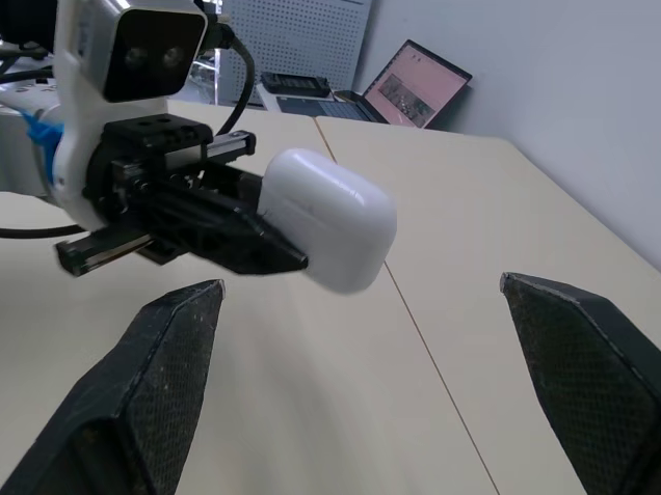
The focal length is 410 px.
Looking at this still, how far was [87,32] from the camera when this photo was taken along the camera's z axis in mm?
145

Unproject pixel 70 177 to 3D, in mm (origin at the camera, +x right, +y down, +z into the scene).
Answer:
(-113, -30, 174)

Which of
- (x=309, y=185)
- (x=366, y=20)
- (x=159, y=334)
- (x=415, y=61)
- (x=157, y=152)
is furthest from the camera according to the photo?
(x=366, y=20)

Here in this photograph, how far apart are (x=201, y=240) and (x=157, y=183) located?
3.7 cm

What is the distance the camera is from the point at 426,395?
30.5 centimetres

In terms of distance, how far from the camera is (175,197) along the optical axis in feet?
0.532

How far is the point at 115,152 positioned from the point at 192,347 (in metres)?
0.121

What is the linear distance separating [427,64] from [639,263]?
0.699m

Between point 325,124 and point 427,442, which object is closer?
point 427,442

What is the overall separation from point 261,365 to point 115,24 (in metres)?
0.221

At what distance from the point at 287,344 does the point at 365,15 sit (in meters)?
1.384

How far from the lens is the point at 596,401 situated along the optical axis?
0.067m

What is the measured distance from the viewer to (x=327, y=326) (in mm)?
333

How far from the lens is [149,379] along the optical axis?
6.2cm

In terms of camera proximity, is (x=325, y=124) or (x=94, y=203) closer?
(x=94, y=203)

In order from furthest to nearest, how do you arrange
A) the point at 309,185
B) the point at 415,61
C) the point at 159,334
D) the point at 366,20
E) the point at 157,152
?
the point at 366,20, the point at 415,61, the point at 157,152, the point at 309,185, the point at 159,334

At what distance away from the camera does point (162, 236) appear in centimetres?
16.4

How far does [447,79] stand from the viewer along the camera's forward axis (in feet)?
3.138

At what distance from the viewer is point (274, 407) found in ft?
0.875

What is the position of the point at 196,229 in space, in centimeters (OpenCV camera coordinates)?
(-4.9, -0.6, 14.8)

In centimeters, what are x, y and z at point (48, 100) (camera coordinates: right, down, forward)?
(-13.3, -7.0, 19.0)

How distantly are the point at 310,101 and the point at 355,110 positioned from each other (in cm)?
13.4

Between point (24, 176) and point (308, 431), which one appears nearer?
point (24, 176)
